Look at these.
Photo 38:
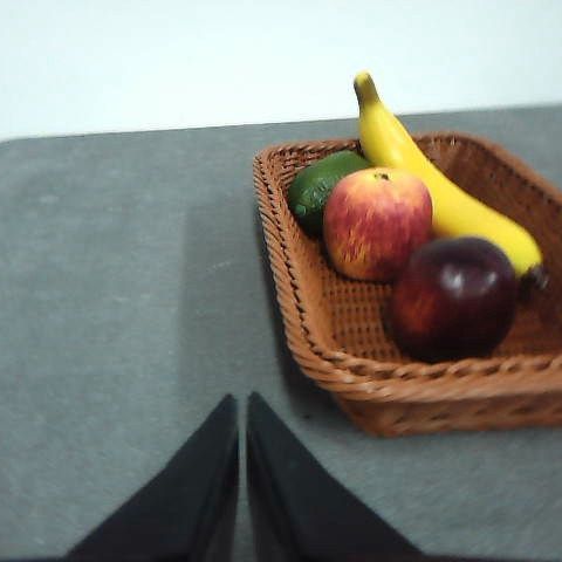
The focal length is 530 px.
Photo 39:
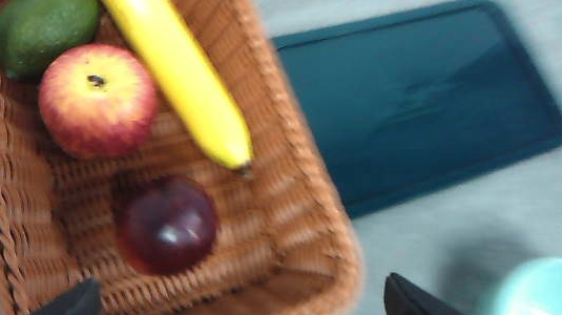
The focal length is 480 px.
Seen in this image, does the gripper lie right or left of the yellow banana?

right

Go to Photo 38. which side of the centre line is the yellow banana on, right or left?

right

